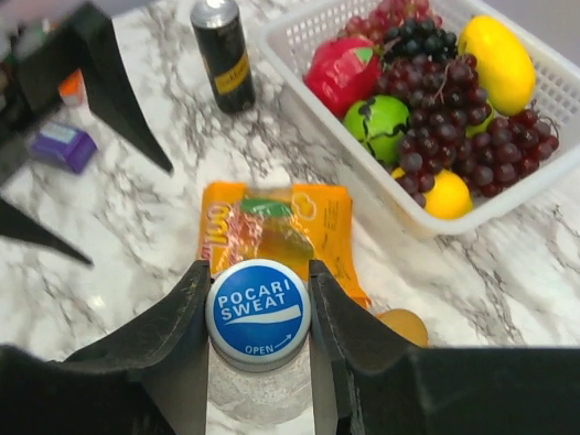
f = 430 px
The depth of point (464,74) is 443 millimetres.
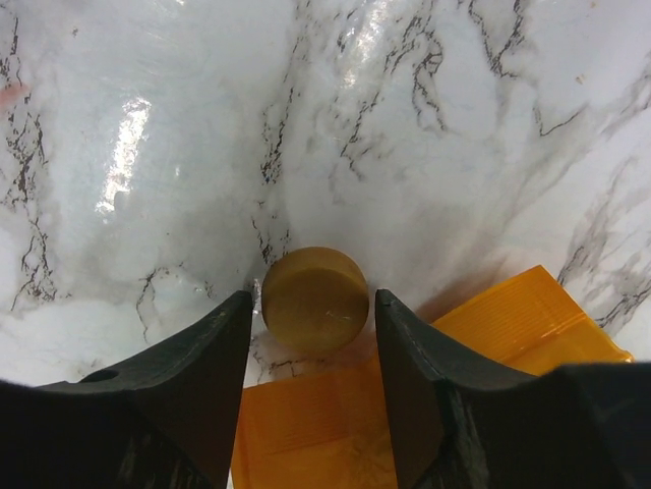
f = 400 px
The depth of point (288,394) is 145 millimetres.
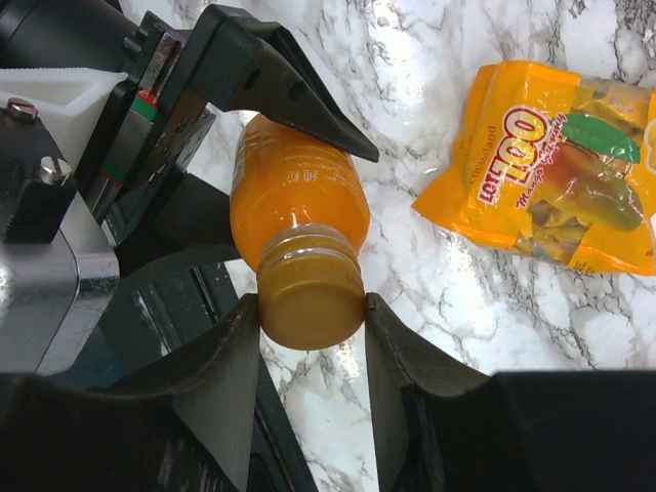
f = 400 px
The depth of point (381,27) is 327 millimetres.
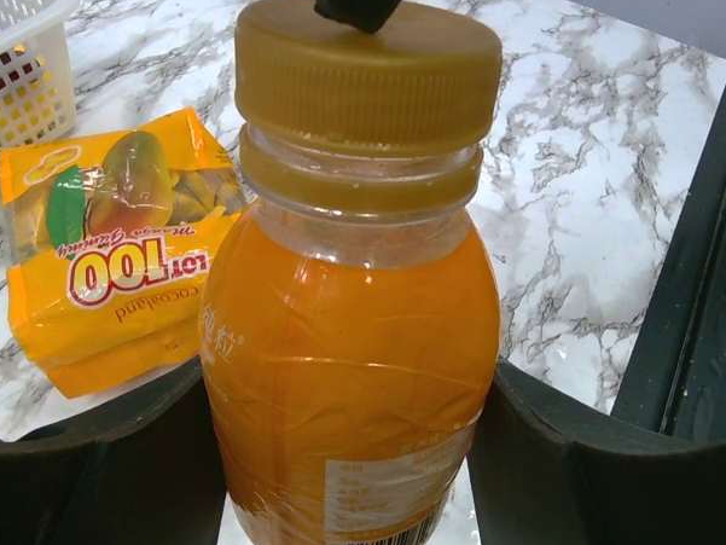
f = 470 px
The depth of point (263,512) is 101 millimetres.
